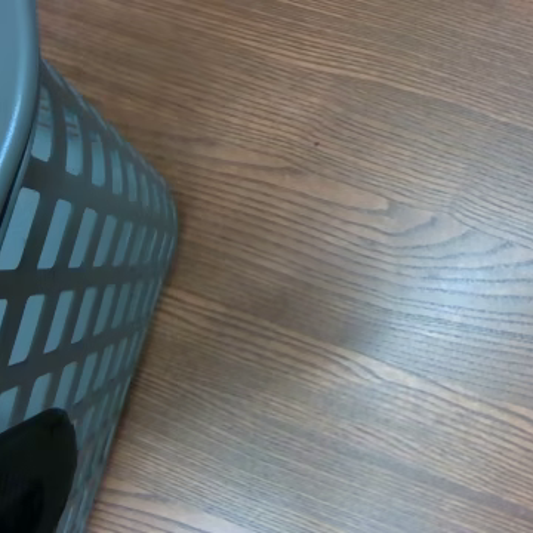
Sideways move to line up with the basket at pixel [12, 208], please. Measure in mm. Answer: Roughly 89 millimeters left for the basket.
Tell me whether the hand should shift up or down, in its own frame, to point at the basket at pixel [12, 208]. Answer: It's up.
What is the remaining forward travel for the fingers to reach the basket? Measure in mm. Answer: Around 61 millimeters forward.
